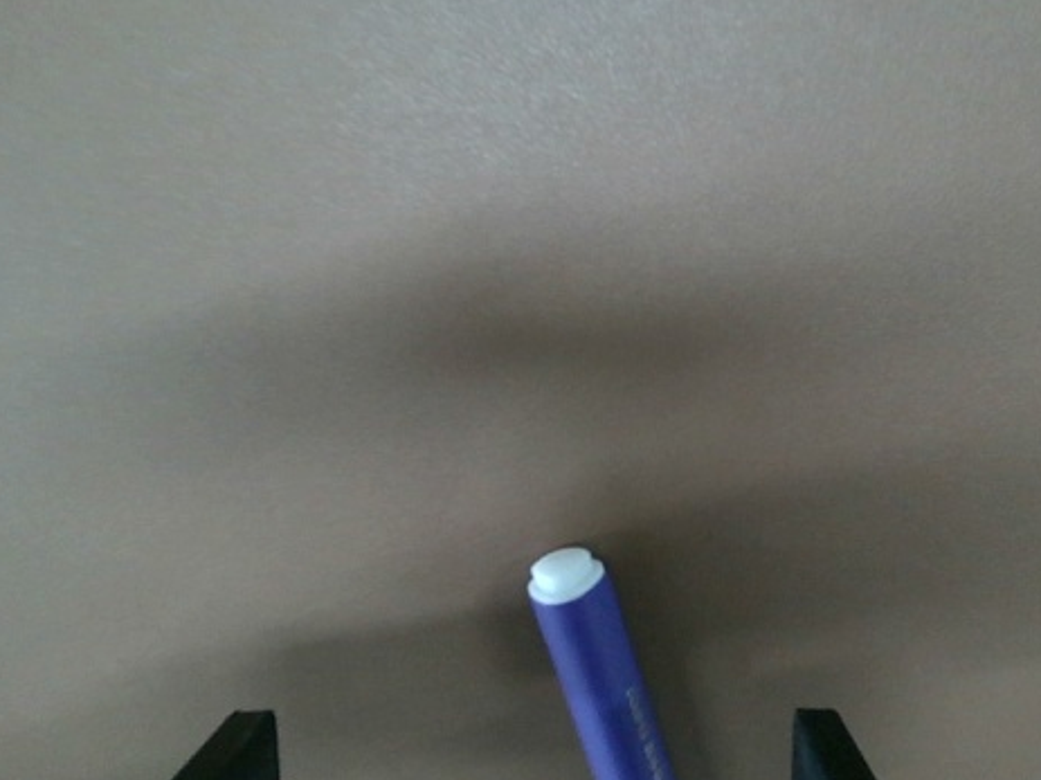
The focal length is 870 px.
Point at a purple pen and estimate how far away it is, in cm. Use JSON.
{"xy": [628, 754], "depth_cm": 17.1}
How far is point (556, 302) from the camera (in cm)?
16.2
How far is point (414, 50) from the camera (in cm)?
15.2
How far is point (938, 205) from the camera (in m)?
0.159
